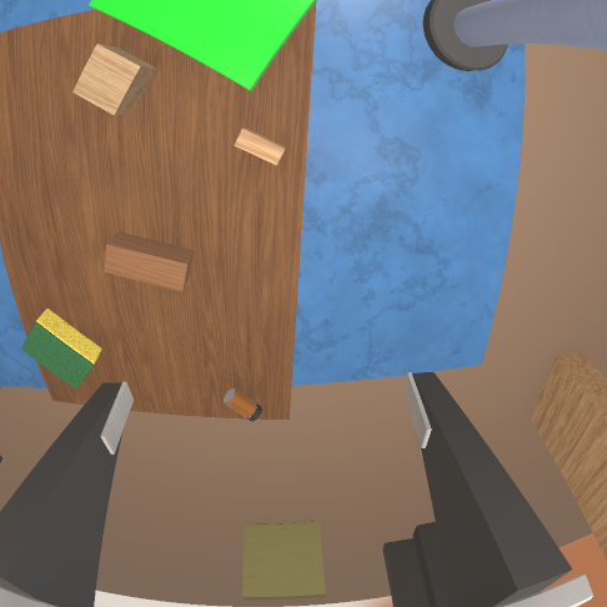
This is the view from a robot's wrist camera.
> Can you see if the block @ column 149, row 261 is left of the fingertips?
yes
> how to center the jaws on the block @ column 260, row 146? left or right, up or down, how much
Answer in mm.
17 millimeters to the left, 13 millimeters up
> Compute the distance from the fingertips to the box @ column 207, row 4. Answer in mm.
320 millimeters
